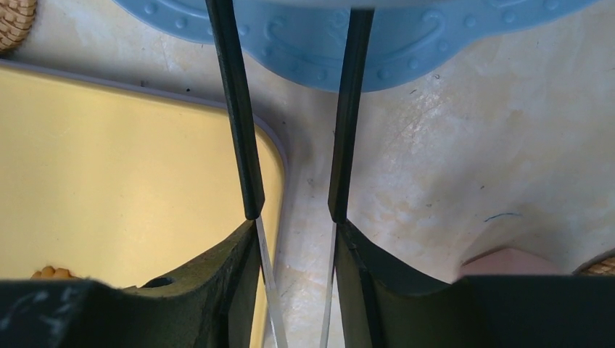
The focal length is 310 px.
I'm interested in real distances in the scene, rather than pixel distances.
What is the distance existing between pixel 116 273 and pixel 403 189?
215 mm

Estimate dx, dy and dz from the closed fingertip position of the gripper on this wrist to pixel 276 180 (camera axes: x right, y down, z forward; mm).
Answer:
(-13, -18, 21)

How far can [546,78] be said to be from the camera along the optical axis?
13.8 cm

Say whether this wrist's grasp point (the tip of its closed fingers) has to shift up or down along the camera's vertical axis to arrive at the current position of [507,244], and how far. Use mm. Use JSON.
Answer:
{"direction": "down", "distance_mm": 20}

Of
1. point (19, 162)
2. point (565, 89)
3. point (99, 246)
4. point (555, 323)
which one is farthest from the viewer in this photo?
point (99, 246)

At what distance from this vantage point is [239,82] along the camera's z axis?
0.100 metres

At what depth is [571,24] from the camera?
0.127 m

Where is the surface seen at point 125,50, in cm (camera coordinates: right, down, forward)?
(-9.3, -6.4, 15.9)

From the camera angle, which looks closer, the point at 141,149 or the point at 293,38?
the point at 293,38

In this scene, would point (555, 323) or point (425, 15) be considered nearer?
point (555, 323)

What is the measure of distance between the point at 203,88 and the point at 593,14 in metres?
0.174

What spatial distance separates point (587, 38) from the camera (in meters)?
0.129

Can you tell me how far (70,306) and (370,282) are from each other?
0.190 feet

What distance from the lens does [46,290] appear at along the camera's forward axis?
32 mm

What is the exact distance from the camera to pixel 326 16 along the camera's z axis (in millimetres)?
124

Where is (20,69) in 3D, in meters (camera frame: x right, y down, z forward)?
(-0.151, -0.056, 0.163)

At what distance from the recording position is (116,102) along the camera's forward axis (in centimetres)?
16.5

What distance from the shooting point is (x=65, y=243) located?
225 mm

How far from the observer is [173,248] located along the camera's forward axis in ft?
0.697

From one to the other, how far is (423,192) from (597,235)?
0.324 ft

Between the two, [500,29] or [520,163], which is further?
[520,163]

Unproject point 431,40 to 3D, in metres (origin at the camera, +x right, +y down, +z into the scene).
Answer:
(0.048, -0.053, 0.121)

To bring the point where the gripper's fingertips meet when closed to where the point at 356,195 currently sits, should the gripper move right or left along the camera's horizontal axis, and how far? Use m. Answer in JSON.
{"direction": "right", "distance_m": 0.032}

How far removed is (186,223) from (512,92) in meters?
0.194

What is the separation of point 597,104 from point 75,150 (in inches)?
10.74

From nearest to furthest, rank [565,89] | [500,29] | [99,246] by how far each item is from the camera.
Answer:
[500,29], [565,89], [99,246]

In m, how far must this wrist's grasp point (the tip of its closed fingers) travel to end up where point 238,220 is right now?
0.059
